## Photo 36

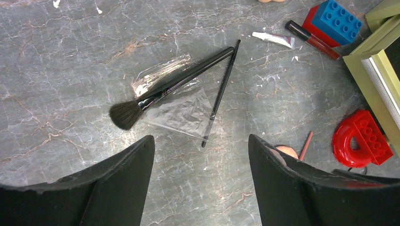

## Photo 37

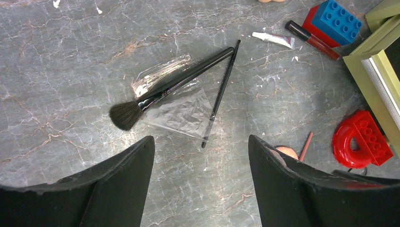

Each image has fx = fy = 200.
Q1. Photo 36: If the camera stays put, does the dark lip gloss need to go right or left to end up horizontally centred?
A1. Left

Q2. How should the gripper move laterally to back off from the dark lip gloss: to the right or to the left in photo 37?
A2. Left

